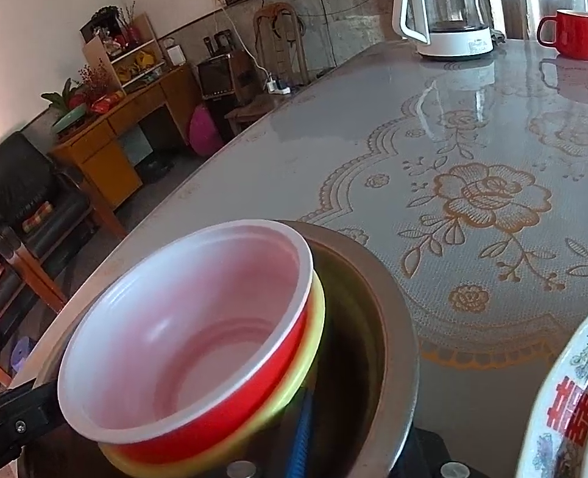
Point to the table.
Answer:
(507, 147)

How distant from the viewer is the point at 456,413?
0.14m

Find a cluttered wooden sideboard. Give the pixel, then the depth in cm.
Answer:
(121,125), 242.5 cm

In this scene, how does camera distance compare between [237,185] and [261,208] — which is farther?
[237,185]

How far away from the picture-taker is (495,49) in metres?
0.55

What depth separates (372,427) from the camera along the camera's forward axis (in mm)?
88

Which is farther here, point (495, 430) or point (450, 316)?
point (450, 316)

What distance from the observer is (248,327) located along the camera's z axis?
0.571 feet

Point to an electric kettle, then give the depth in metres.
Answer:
(446,11), 0.495 metres

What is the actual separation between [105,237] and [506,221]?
106.54 inches

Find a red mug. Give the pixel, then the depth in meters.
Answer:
[570,32], 0.437 meters

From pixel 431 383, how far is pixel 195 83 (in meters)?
3.04

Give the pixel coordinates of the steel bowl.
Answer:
(379, 361)

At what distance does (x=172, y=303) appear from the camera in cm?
17.8

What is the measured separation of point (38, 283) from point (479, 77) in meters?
2.46

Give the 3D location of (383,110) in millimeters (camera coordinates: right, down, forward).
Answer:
(102, -156, 423)

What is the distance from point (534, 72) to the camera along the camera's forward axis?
42.8 centimetres

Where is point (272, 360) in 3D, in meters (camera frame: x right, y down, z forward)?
(-0.007, 0.033, 0.100)

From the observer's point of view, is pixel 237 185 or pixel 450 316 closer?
pixel 450 316

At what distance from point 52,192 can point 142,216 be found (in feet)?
2.42

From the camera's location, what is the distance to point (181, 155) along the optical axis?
2994 mm

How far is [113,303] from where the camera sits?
16.2 centimetres

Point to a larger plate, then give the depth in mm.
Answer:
(587, 361), 100 mm
